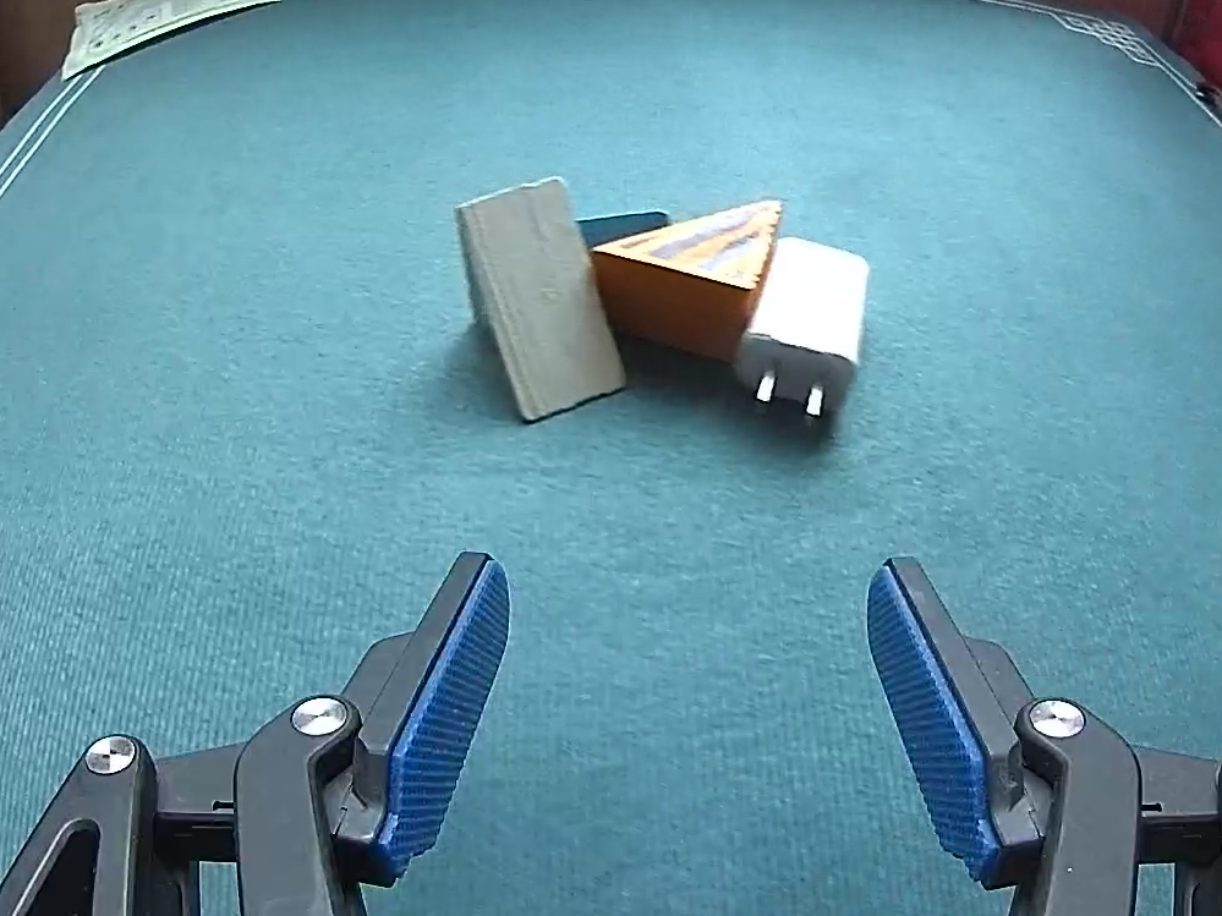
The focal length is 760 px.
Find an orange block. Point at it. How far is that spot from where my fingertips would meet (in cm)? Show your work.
Where the fingertips would meet: at (680, 567), depth ~ 13.1 cm
Orange block: at (684, 285), depth ~ 19.2 cm
Forward = object depth - fingertip depth = 19.2 - 13.1 = 6.1 cm
Right of the fingertips ~ 0.1 cm
Down from the fingertips ~ -5.7 cm
Total distance = sqrt(forward**2 + right**2 + down**2) = sqrt(6.1**2 + 0.1**2 + (-5.7)**2) = 8.3 cm
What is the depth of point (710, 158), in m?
0.278
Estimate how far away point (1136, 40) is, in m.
0.456
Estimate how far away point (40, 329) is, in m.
0.192
